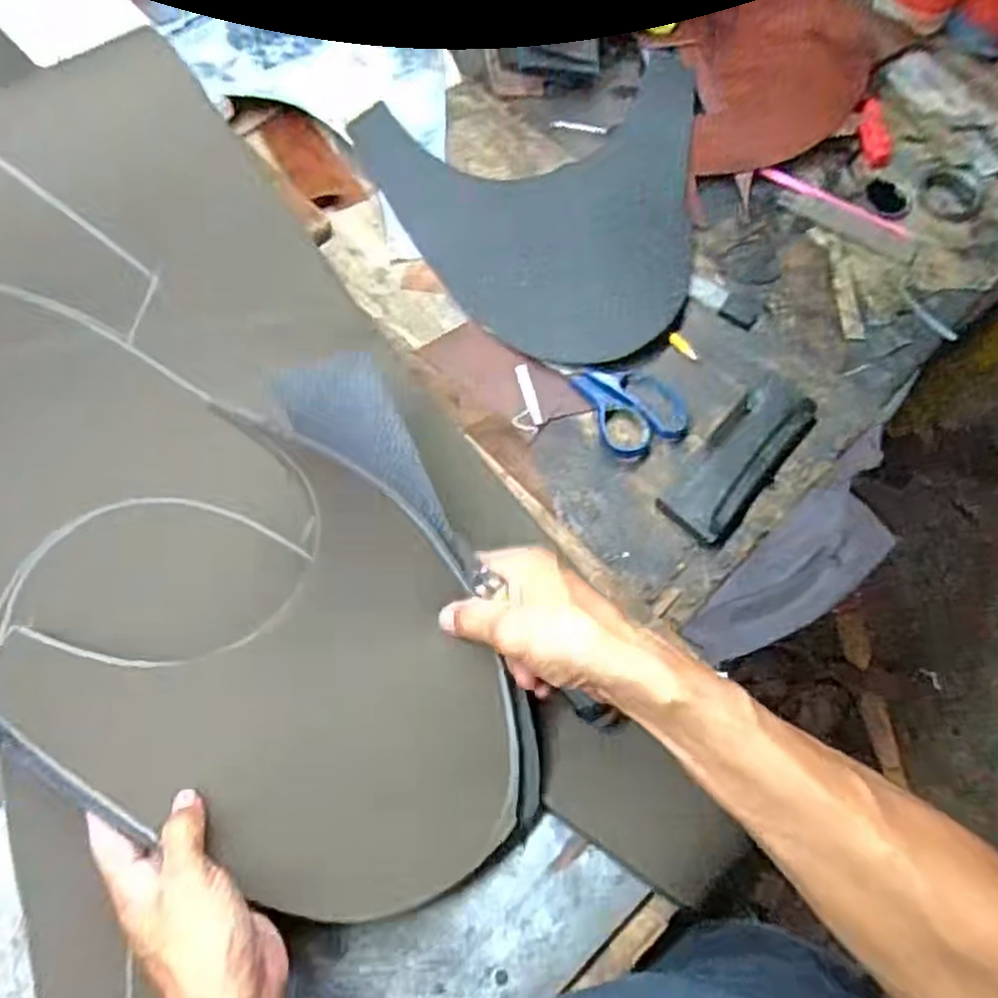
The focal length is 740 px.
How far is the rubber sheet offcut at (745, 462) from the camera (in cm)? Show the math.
Edges: (798, 391), (684, 530)
Real size ≈ 13.8 cm
Size in the image = √((798 - 684)² + (530 - 391)²) = 180 px
Depth = focal length · real size / size in the image = 740 · 13.8 / 180 = 56.7 cm
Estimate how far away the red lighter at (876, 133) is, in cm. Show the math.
Edges: (868, 98), (880, 168)
Real size ≈ 6.7 cm
Size in the image = √((880 - 868)² + (168 - 98)²) = 71 px
Depth = focal length · real size / size in the image = 740 · 6.7 / 71 = 69.8 cm
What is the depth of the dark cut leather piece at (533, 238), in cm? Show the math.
Edges: (346, 129), (691, 129)
Real size ≈ 30.0 cm
Size in the image = 691 - 346 = 345 px
Depth = focal length · real size / size in the image = 740 · 30.0 / 345 = 64.3 cm
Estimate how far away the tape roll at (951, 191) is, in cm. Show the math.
Edges: (917, 193), (985, 193)
Real size ≈ 6.3 cm
Size in the image = 985 - 917 = 68 px
Depth = focal length · real size / size in the image = 740 · 6.3 / 68 = 68.6 cm
